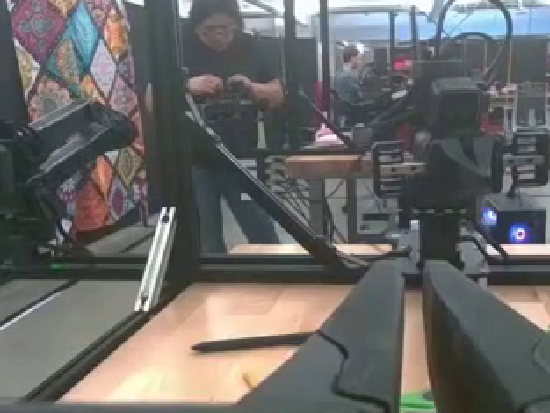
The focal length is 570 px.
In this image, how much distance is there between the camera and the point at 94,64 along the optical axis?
368.7 centimetres

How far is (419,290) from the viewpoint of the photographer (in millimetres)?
722

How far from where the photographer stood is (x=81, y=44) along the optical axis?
141.65 inches

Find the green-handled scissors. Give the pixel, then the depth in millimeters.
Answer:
[417,410], 453 millimeters

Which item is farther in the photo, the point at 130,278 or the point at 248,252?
the point at 248,252

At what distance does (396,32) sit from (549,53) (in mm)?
1191

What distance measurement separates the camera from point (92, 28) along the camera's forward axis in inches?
144.98

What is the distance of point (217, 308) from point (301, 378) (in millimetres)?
674

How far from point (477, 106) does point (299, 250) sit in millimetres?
400

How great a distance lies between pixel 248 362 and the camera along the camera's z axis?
578 millimetres

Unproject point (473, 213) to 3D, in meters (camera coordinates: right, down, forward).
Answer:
(0.256, 0.009, 0.714)

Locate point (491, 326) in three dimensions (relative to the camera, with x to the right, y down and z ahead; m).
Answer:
(0.030, 0.016, 0.076)

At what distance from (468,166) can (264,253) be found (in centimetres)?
40.5

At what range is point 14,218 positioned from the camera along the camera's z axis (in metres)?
0.853

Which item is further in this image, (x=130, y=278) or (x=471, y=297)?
(x=130, y=278)

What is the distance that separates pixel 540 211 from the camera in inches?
101.38

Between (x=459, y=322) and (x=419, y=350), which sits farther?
(x=419, y=350)

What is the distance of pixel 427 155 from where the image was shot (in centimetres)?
54.4

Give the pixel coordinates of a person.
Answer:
(231, 85)
